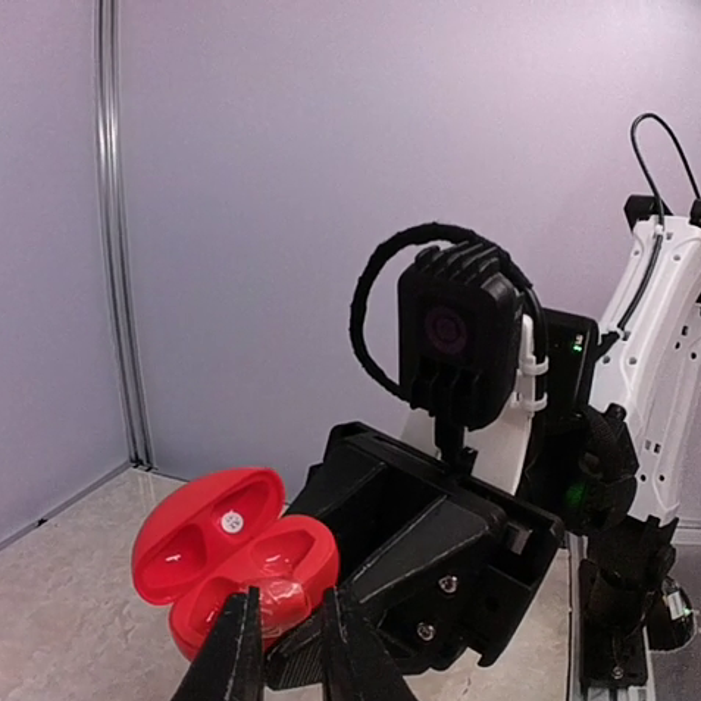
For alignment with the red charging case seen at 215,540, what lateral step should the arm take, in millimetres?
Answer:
18 mm to the left
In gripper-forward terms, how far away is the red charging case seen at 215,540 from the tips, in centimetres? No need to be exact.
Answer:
Around 3 cm
